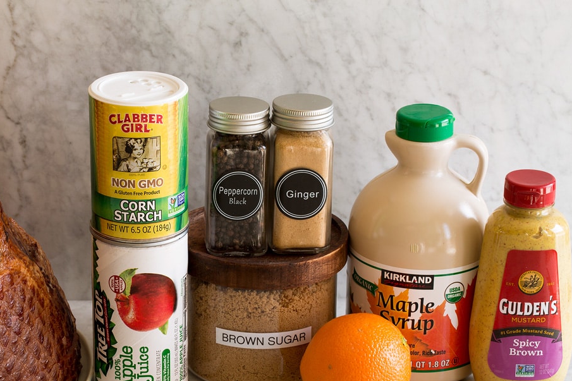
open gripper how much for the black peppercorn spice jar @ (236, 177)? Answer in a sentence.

To fit around the black peppercorn spice jar @ (236, 177), the fingers should spread 4.2 cm.

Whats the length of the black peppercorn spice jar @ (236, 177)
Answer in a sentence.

Based on the photo, the length of the black peppercorn spice jar @ (236, 177) is estimated at 11.4 cm.

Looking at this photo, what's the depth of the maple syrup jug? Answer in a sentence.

The camera sees the maple syrup jug at a depth of 92.2 cm.

